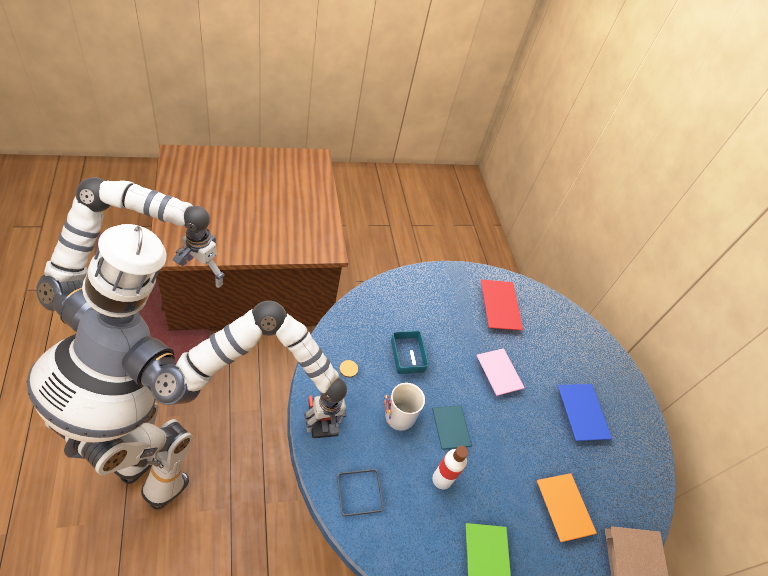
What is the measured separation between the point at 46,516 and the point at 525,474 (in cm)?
173.9

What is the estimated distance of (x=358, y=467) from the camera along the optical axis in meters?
1.69

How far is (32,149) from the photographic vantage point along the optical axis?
3163mm

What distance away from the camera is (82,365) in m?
1.48

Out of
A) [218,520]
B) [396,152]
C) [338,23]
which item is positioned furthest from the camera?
[396,152]

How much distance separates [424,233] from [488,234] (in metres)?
0.40

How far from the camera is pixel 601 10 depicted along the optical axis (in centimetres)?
247.8

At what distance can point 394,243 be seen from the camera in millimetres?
3255

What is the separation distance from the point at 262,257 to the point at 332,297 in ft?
1.38

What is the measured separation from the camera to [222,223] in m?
2.45

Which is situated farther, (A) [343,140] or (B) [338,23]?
(A) [343,140]

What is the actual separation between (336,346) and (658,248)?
1.28 metres

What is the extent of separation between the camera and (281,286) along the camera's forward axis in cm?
252.6

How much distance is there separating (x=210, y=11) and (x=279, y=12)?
0.32 m

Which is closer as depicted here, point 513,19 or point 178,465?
point 178,465

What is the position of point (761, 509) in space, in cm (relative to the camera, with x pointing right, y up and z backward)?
(116.8, -68.5, -177.4)

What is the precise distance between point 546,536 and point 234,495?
4.052ft

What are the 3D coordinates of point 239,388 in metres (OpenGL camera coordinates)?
(-0.644, -0.448, -2.557)

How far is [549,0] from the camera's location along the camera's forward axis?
288.7 centimetres

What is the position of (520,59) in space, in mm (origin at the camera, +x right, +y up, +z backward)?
(762, 1276, -3201)

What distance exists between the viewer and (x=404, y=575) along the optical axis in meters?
1.53

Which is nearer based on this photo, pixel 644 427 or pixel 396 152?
pixel 644 427

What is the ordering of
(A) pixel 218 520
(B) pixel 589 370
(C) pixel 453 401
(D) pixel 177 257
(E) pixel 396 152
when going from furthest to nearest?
(E) pixel 396 152 > (A) pixel 218 520 > (B) pixel 589 370 > (C) pixel 453 401 > (D) pixel 177 257
